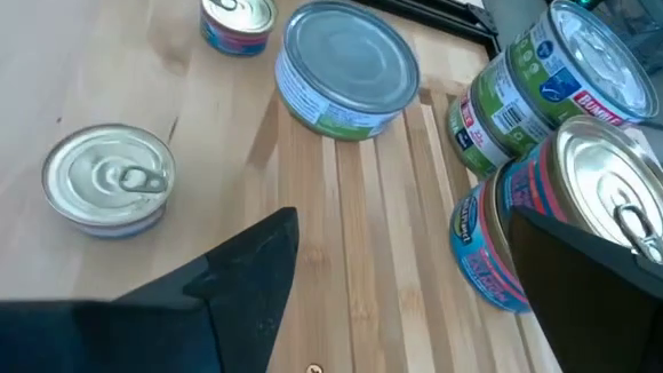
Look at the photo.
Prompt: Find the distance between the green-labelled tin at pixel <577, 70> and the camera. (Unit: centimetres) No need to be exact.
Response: 19 centimetres

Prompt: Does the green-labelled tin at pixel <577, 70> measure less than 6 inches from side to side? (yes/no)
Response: yes

